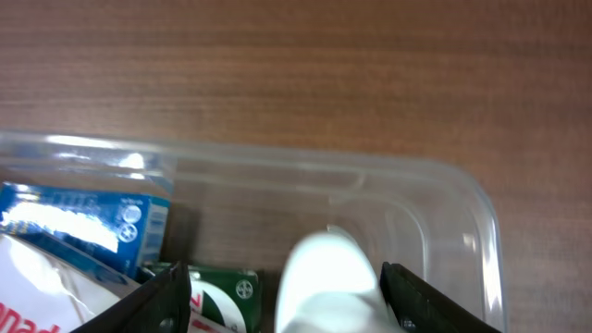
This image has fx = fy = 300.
For the log: distance between the spot at (215,123) and the spot at (524,164)?
1: 12.0 cm
2: 20.8 cm
2
Can you tell how far the spot at (524,164) is from the camera?
1: 19.5 cm
2: 11.9 cm
1
Tell me the distance between the camera and the spot at (43,176).
1: 65.5 cm
2: 11.0 cm
3: 36.1 cm
4: 19.9 cm
4
Which of the spot at (567,236) or the spot at (33,32) is the shorter distance from the camera?
1: the spot at (567,236)
2: the spot at (33,32)
1
Tell me the distance from the viewpoint to the spot at (425,221).
1: 9.3 cm
2: 4.6 cm
3: 2.3 cm
4: 18.6 cm
4
How far is the spot at (33,130) from where the picture was taken?
1: 20.9 cm
2: 11.0 cm
3: 3.0 cm
4: 5.8 cm
1
What's the depth of the spot at (215,123) in this frame?
1: 4.4 cm
2: 9.6 cm
3: 20.7 cm
3
